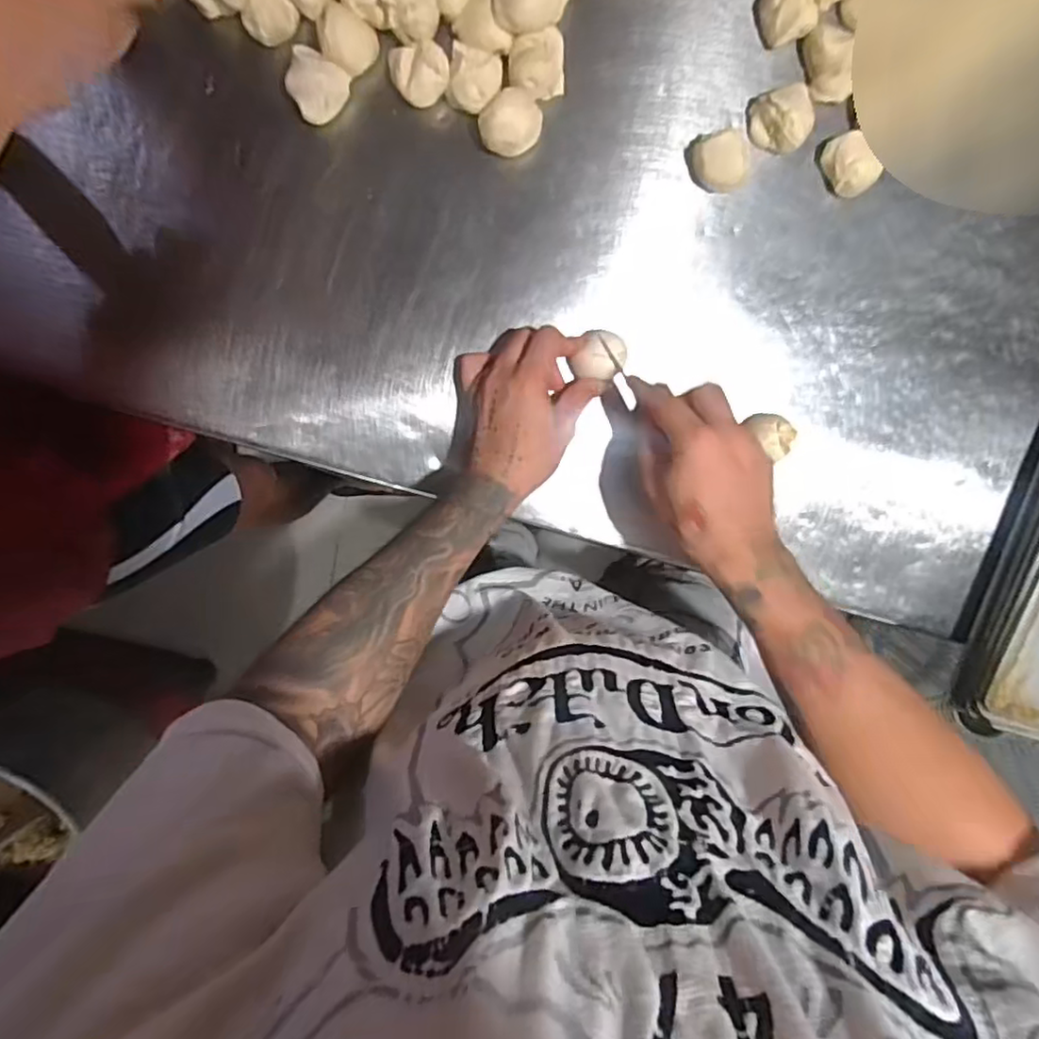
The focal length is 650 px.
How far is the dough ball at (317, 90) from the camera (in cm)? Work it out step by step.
Opposite edges: (287, 68), (344, 107)
Physical span ≈ 5.2 cm
Apparent span = √((344 - 287)² + (107 - 68)²) = 69 px
Depth = focal length · physical span / apparent span = 650 · 5.2 / 69 = 49.0 cm
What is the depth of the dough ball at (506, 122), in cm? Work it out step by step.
Opposite edges: (509, 86), (509, 158)
Physical span ≈ 5.5 cm
Apparent span = 158 - 86 = 72 px
Depth = focal length · physical span / apparent span = 650 · 5.5 / 72 = 49.7 cm
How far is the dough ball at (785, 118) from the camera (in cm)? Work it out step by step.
Opposite edges: (782, 86), (782, 155)
Physical span ≈ 5.2 cm
Apparent span = 155 - 86 = 69 px
Depth = focal length · physical span / apparent span = 650 · 5.2 / 69 = 49.0 cm
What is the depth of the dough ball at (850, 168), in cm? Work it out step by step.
Opposite edges: (828, 139), (863, 193)
Physical span ≈ 5.0 cm
Apparent span = √((863 - 828)² + (193 - 139)²) = 64 px
Depth = focal length · physical span / apparent span = 650 · 5.0 / 64 = 50.8 cm
